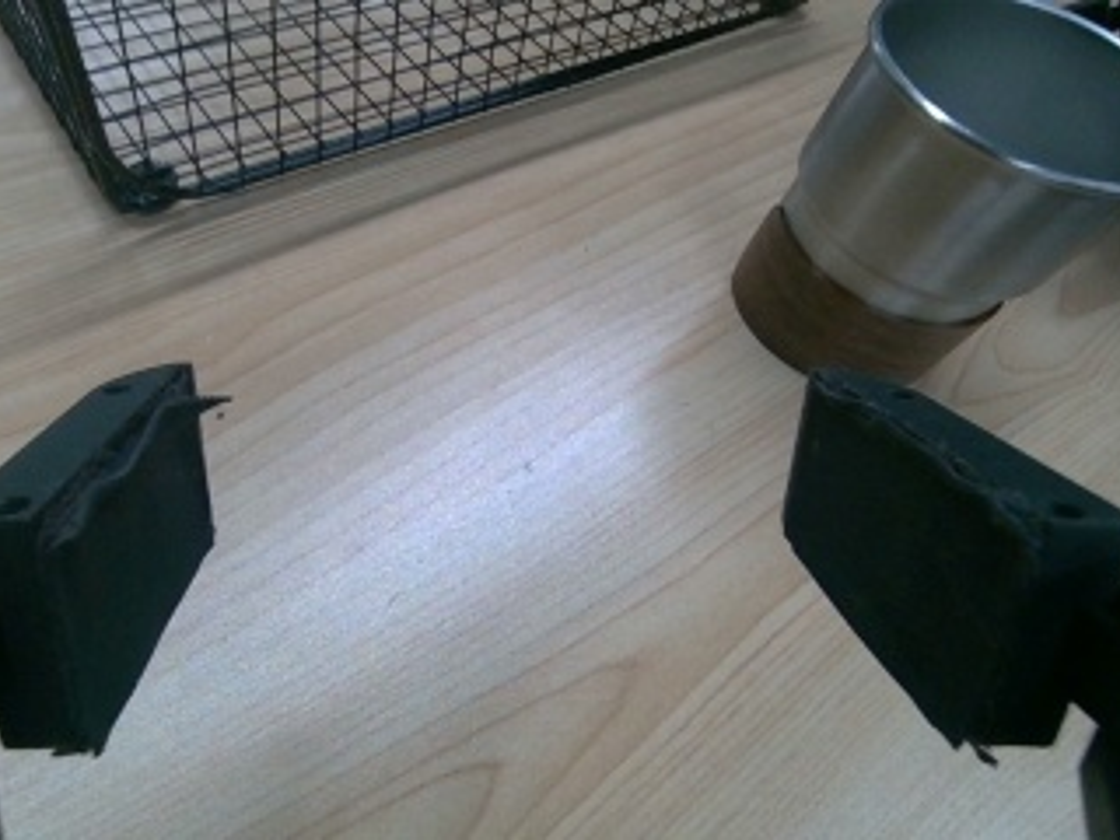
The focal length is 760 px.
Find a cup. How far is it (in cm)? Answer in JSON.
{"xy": [992, 166], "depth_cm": 16.3}
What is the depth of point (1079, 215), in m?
0.167
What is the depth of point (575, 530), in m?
0.192
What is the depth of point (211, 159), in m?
0.243
